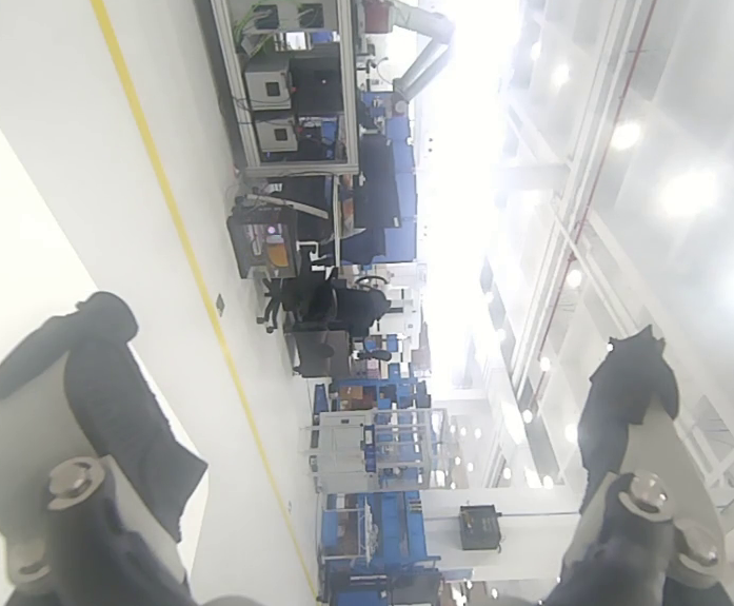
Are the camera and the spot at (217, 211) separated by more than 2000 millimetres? Yes.
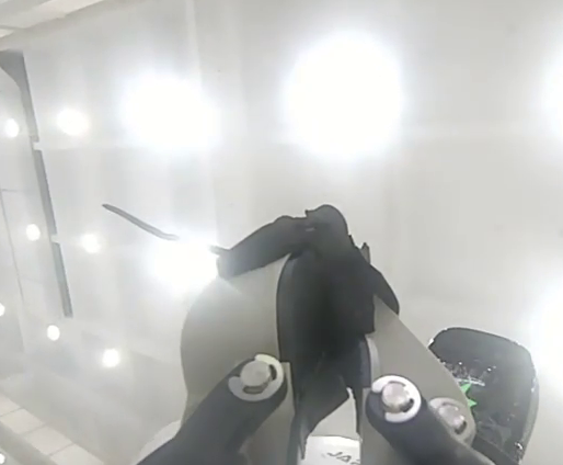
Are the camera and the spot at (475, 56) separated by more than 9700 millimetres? No.
